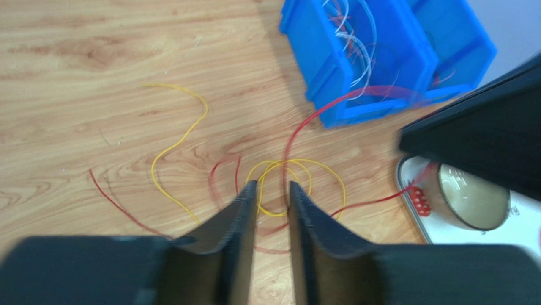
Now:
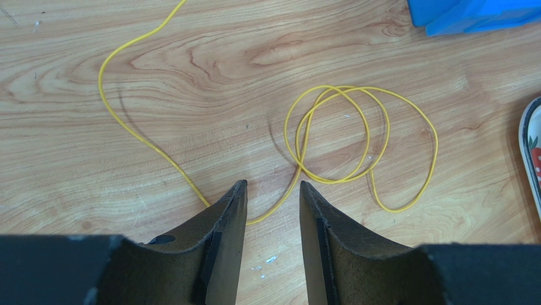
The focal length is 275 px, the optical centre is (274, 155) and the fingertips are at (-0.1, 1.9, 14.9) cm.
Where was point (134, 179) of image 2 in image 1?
[165, 219]
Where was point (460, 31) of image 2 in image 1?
[345, 124]
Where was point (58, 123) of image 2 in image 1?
[127, 191]
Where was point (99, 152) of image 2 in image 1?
[147, 206]
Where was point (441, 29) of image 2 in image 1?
[332, 124]
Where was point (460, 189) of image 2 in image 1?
[365, 215]
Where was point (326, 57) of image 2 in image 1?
[270, 145]
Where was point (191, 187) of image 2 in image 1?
[196, 222]
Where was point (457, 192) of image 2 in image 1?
[363, 218]
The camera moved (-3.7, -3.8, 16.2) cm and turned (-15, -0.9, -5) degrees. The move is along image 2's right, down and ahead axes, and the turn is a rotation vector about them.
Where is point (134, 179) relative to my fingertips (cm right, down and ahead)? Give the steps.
Same point in image 1: (165, 219)
Lens distortion: small
With the camera's turn undone = (165, 219) rotated by (15, 0.9, 5) degrees = (170, 137)
Parallax in y = 137 - 179 = -42 px
Pixels from centre = 137 - 155 = -18 px
Depth = (focal length * move down - pixels from centre * move ahead) / parallax = (275 * (-3.8) - (-18) * 16.2) / (-42) = (-1045 - (-291.6)) / (-42) = -753.4 / (-42) = 17.9 cm
Right of the camera = (x - centre x) * depth / focal length = (134 - 274) * 17.9 / 275 = -9.1 cm
Down from the camera = (y - centre y) * depth / focal length = (179 - 155) * 17.9 / 275 = 1.6 cm
From the fingertips = (right, down, depth) - fingertips = (-9.1, 1.6, 17.9) - (-0.1, 1.9, 14.9) = (-9.0, -0.3, 3.0) cm
Between the fingers? no
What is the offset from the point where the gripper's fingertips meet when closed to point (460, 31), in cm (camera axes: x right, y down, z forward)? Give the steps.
Same point in image 1: (345, 124)
Lens distortion: small
With the camera's turn undone = (345, 124) rotated by (15, 0.9, 5) degrees = (360, 54)
Parallax in x = 360 - 460 = -100 px
Pixels from centre = 360 - 274 = 86 px
Depth = (focal length * move right - pixels from centre * move ahead) / parallax = (275 * (-3.7) - 86 * 16.2) / (-100) = (-1017.5 - 1393.2) / (-100) = -2410.7 / (-100) = 24.1 cm
Right of the camera ~ 16.6 cm
Down from the camera ~ -11.0 cm
From the fingertips = (right, down, depth) - fingertips = (16.6, -11.0, 24.1) - (-0.1, 1.9, 14.9) = (16.7, -12.9, 9.2) cm
Between the fingers? no
